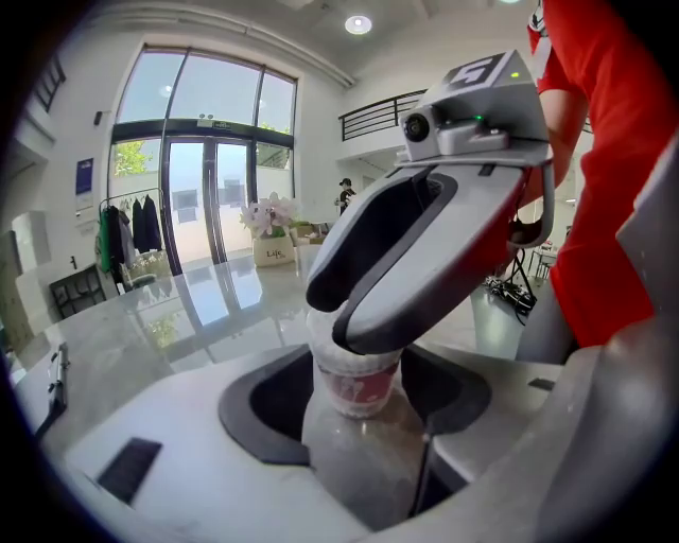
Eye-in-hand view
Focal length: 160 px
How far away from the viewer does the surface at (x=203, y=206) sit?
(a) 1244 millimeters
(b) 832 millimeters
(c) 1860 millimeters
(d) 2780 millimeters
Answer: (c)
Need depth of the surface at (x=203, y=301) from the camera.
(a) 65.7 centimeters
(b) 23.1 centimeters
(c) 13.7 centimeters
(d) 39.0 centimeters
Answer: (b)
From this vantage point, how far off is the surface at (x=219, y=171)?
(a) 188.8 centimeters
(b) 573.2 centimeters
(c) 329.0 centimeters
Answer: (a)
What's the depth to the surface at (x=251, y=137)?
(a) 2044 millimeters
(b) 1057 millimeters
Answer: (a)
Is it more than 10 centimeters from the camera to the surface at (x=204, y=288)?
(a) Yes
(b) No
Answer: (a)
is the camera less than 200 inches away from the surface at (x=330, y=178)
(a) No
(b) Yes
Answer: (b)
